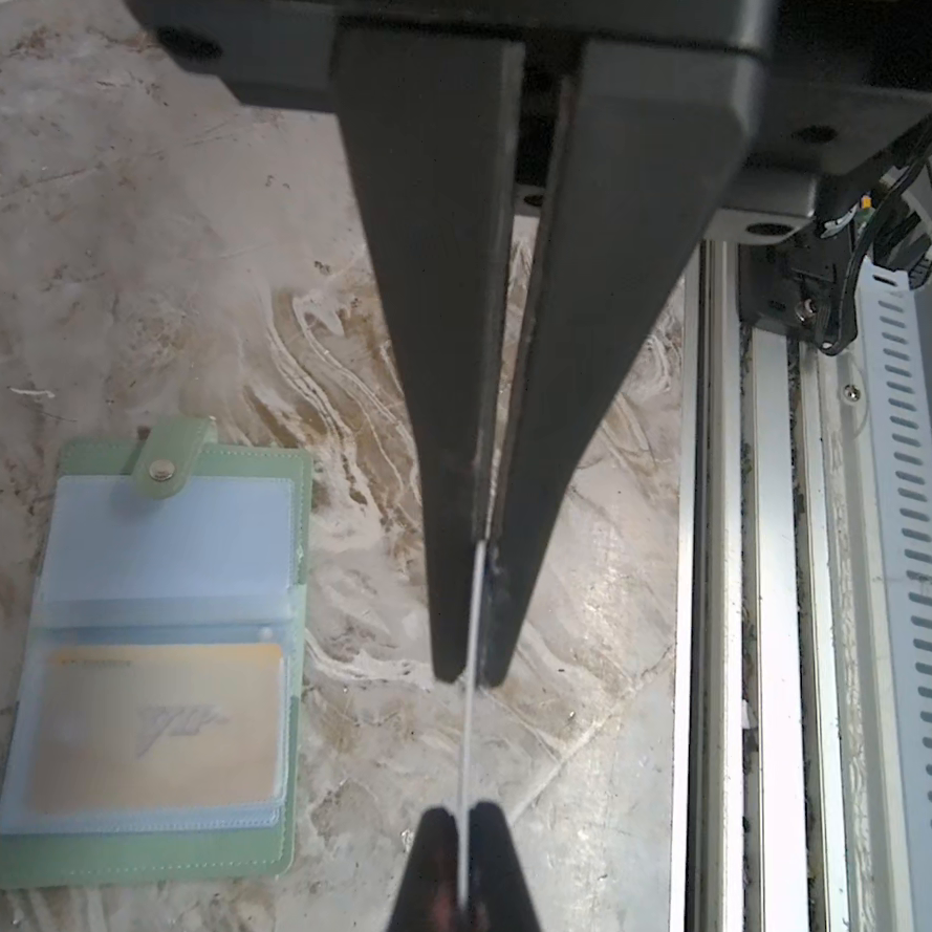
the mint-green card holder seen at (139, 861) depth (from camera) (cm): 25
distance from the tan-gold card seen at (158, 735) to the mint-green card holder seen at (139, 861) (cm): 4
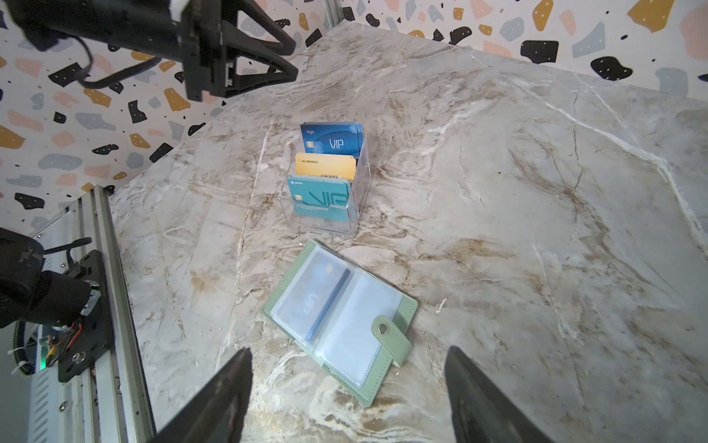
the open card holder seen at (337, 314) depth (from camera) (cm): 27
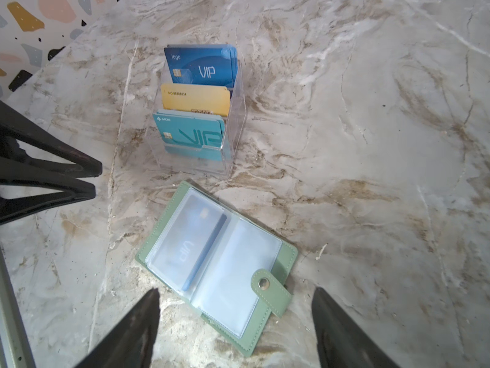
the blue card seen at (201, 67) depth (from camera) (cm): 25
